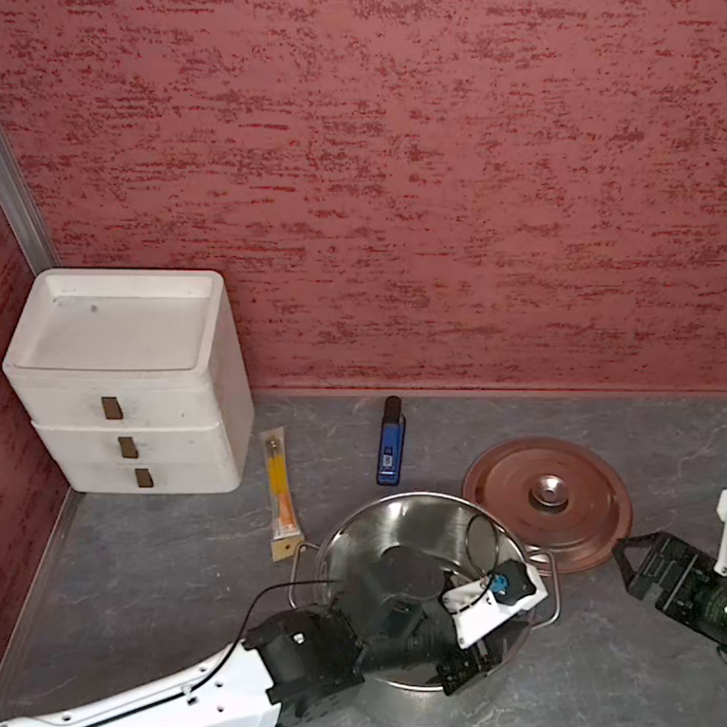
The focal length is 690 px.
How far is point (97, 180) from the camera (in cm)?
96.0
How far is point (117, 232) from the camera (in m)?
1.023
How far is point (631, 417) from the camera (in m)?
1.210
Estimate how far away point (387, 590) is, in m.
0.528
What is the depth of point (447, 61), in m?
0.836
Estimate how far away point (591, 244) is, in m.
1.032
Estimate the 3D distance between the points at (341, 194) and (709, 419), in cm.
73.5
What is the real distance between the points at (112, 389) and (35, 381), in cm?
10.7
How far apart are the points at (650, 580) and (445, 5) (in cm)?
67.4
